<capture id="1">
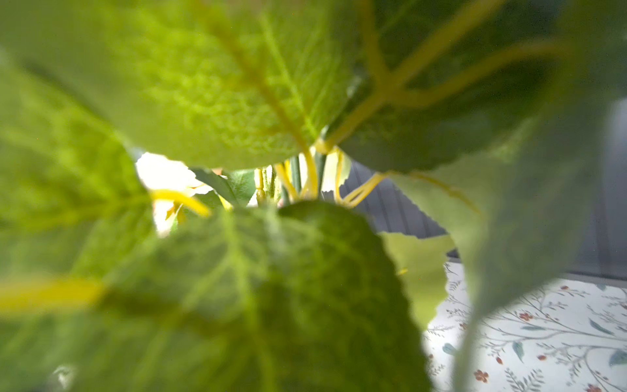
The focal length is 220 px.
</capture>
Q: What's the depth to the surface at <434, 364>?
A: Somewhere near 34.8 cm.
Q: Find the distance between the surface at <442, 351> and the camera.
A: Roughly 36.0 cm from the viewpoint.
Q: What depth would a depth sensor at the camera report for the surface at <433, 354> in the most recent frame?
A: Looks like 36.1 cm.
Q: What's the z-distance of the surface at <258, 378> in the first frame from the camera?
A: I'd estimate 4.6 cm.
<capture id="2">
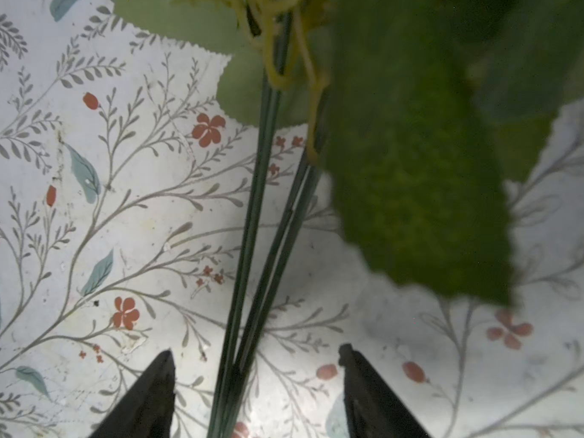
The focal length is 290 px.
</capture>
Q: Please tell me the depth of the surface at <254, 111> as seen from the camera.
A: Depth: 11.2 cm.
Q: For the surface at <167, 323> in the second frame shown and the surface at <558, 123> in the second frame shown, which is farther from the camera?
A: I think the surface at <167, 323> in the second frame shown.
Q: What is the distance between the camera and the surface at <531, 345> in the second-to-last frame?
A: Approximately 32.4 cm.
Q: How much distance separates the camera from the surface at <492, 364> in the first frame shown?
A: Close to 32.0 cm.
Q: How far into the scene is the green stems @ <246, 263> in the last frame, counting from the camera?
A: The depth is 11.9 cm.
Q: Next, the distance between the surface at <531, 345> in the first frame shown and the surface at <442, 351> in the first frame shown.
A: ~12.0 cm
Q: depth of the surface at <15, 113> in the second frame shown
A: Around 13.4 cm.
